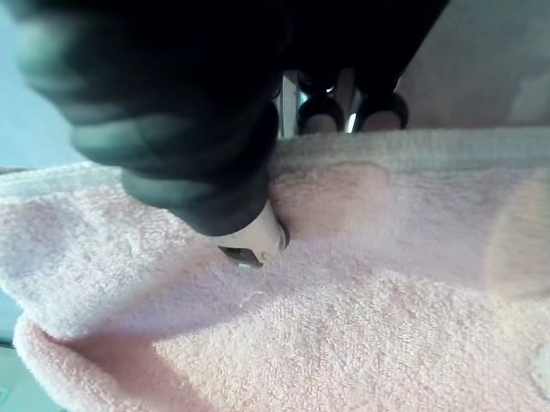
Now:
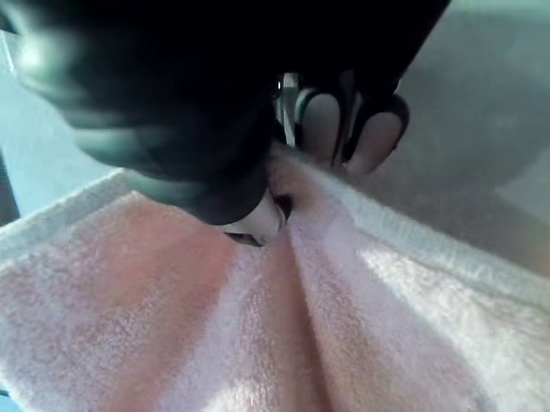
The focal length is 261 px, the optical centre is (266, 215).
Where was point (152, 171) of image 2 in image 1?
on the gripper
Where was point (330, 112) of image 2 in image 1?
moved
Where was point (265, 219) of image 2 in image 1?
moved
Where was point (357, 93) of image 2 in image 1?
on the gripper
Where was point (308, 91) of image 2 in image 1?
moved
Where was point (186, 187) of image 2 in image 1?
on the gripper
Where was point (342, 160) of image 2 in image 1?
moved
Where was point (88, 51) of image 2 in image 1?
on the gripper
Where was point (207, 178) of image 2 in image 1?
on the gripper
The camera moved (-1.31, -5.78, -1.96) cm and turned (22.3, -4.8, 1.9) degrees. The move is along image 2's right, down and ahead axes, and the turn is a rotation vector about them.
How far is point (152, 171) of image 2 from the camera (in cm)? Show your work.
In image 1: it moves with the camera, so can't triangulate
Estimated depth: about 6.0 cm
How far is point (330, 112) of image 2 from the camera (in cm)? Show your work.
In image 1: it moved, so can't triangulate
Estimated depth: about 9.7 cm
